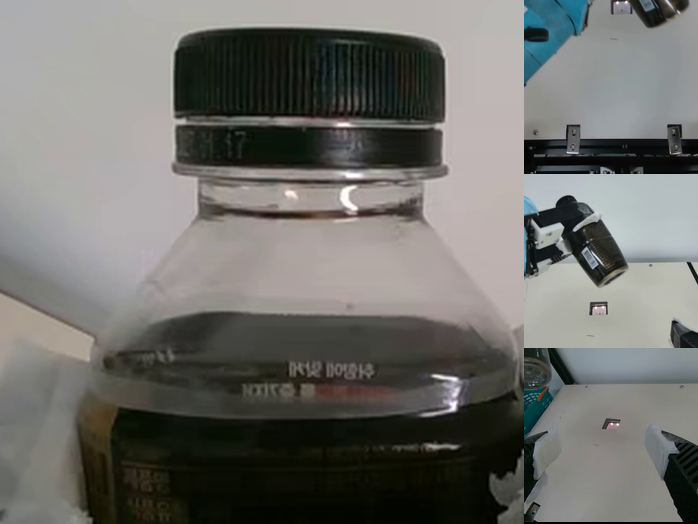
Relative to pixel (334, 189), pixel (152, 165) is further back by 46.8 cm.
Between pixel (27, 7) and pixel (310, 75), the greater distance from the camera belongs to pixel (27, 7).
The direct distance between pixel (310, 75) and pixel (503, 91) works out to 44.7 cm.
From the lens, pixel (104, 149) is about 56.1 cm away.
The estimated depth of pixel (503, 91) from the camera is 51.6 cm.
